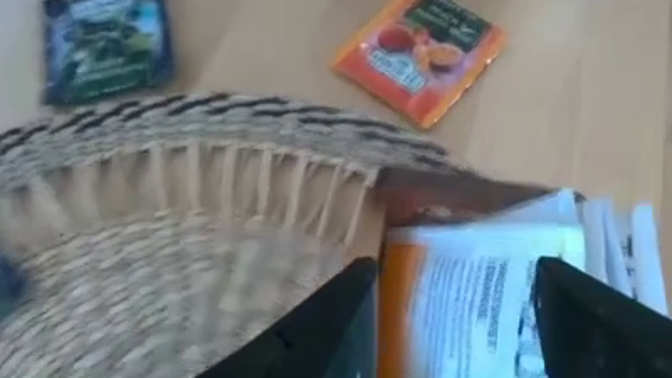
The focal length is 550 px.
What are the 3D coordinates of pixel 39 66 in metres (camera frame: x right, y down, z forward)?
(-0.147, -0.061, 0.293)

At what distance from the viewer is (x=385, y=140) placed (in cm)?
25.6

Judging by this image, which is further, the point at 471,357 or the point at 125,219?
the point at 125,219

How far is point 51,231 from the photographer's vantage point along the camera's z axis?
9.76 inches

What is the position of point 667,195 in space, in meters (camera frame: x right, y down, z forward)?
(0.156, 0.003, 0.241)

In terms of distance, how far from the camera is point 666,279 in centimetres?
22.2

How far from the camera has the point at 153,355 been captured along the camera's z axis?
0.22 meters

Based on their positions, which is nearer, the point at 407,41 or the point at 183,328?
the point at 183,328

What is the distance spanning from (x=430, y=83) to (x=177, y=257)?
0.14m

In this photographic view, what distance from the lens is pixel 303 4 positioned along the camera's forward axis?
1.003 ft

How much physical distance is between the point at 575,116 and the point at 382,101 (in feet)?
0.32

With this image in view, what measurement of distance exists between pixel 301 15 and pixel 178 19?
65 mm

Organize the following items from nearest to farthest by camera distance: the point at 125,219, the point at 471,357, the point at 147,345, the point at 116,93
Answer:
the point at 471,357, the point at 147,345, the point at 125,219, the point at 116,93

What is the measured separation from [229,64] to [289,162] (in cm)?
6.8

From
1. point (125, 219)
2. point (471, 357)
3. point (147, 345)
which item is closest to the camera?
point (471, 357)

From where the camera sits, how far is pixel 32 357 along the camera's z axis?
222 mm

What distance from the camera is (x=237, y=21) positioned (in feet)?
0.99

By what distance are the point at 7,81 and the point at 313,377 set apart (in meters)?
0.28

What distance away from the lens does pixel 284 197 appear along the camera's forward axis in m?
0.25

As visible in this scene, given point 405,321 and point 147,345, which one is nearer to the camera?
point 405,321

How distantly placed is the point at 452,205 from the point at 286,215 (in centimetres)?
8.8

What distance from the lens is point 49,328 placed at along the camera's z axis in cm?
22.7

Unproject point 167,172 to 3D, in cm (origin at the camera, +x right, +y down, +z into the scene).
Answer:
(-7.5, -0.7, 25.8)
